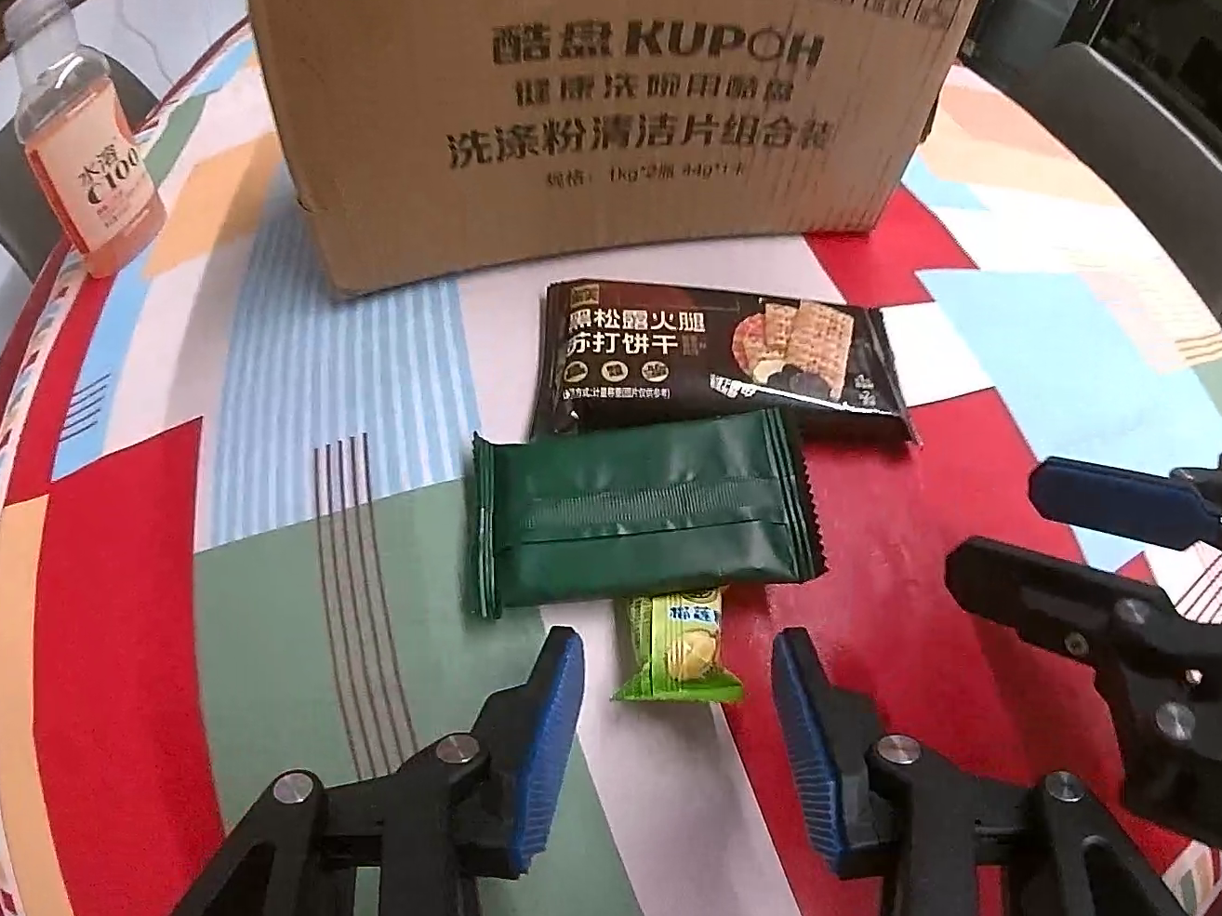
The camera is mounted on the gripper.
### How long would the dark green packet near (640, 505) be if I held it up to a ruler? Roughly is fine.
About 91 mm

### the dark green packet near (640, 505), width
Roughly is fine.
About 45 mm

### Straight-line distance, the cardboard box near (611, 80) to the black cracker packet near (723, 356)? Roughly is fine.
About 94 mm

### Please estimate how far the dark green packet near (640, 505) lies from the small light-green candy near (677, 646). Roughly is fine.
About 36 mm

